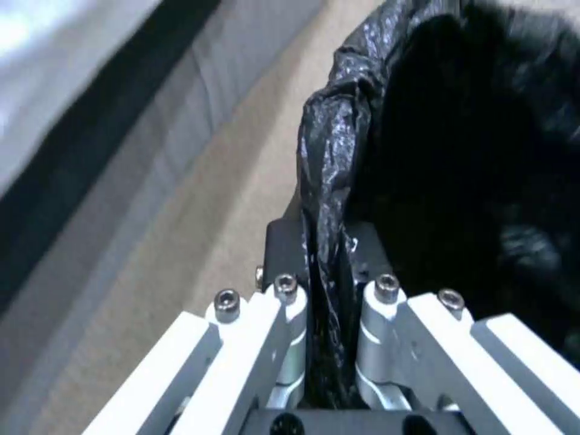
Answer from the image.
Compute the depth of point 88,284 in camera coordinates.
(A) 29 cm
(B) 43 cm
(B)
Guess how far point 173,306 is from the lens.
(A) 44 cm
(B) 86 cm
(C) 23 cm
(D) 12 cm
(A)
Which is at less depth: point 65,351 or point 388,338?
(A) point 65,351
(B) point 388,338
(B)
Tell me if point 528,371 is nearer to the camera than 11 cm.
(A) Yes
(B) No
(A)
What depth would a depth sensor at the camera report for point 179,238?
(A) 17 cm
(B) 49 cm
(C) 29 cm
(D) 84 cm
(B)
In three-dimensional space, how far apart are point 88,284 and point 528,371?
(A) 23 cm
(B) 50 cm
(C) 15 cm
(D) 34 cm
(B)
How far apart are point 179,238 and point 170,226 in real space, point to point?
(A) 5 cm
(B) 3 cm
(B)
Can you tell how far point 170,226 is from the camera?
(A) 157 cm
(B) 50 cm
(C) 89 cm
(B)
